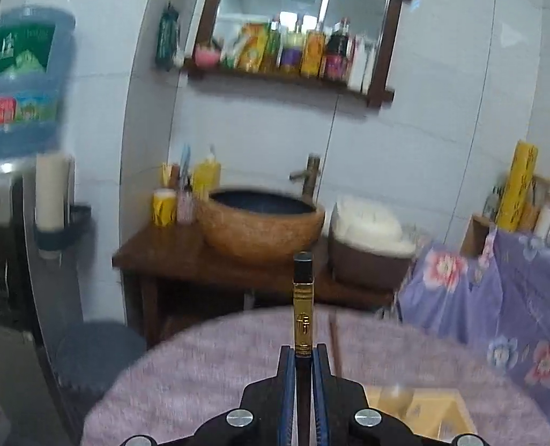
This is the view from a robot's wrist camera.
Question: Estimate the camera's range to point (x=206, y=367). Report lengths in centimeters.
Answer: 48.9 centimeters

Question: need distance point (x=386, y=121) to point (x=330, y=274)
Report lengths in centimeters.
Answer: 66.3 centimeters

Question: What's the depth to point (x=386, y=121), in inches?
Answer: 46.2 inches

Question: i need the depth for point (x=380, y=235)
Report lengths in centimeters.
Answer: 78.9 centimeters

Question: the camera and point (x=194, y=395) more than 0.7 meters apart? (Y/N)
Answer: N

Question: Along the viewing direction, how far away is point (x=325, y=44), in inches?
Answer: 40.1 inches

